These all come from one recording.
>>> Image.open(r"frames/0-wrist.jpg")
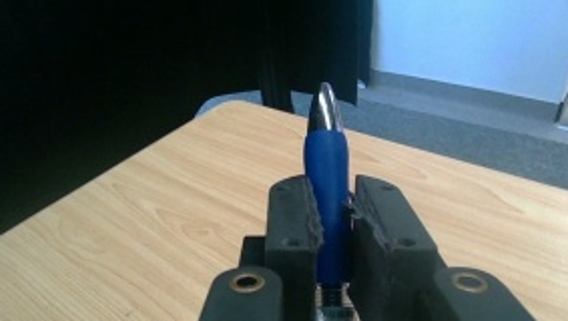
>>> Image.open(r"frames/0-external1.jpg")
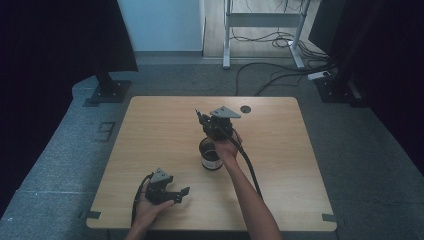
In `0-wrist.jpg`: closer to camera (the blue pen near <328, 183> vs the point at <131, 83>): The blue pen near <328, 183>
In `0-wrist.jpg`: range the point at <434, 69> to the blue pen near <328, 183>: 1.831 meters
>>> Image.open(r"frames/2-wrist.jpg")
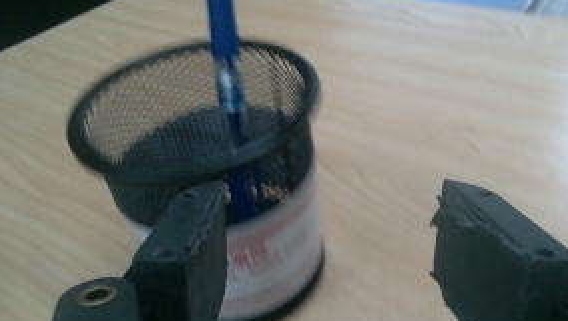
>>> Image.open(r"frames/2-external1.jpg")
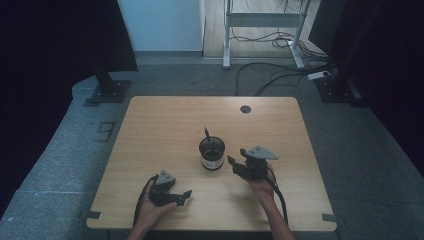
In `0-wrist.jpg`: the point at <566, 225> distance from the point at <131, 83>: 1.066 meters
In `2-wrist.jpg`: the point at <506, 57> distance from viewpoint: 0.350 meters
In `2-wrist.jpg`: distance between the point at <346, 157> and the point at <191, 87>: 0.113 meters
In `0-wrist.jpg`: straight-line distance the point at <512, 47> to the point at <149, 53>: 1.247 meters
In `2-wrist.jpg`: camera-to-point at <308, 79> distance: 0.177 meters
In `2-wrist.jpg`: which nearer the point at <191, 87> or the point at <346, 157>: The point at <191, 87>
